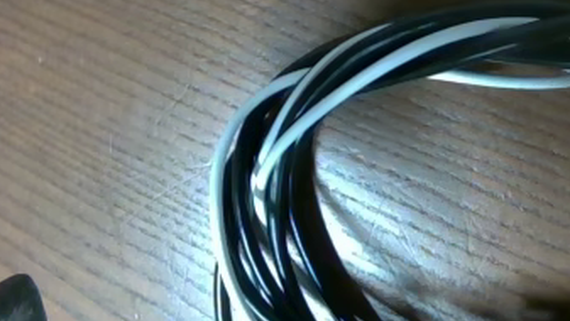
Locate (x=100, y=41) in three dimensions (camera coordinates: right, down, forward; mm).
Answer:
(-53, -35, 160)

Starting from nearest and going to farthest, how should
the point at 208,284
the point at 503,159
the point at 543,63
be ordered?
the point at 543,63, the point at 503,159, the point at 208,284

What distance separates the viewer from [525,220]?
5.21 inches

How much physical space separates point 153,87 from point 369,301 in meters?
0.09

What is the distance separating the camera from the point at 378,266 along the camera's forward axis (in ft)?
0.49

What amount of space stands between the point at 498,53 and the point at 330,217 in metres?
0.06

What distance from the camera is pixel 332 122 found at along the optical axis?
5.60 inches

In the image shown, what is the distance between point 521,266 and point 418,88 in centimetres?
5.1

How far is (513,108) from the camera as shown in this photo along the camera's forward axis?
126mm

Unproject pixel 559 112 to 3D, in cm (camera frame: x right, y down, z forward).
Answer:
(6.3, -1.1, 12.3)

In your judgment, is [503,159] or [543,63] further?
[503,159]

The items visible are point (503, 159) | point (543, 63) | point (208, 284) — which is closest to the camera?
point (543, 63)

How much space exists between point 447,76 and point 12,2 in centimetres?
13.0

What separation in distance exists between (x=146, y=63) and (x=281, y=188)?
55 mm

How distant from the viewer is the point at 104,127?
0.548 feet

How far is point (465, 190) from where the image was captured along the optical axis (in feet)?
0.44

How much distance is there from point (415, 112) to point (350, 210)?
32 millimetres

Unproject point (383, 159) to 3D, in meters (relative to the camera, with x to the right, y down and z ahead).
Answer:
(0.025, 0.000, 0.141)

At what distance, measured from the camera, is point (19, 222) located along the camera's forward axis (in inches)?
7.43

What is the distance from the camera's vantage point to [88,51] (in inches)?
6.38

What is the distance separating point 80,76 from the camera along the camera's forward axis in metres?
0.17

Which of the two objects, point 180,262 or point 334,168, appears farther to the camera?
point 180,262

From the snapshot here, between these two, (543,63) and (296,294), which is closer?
(543,63)
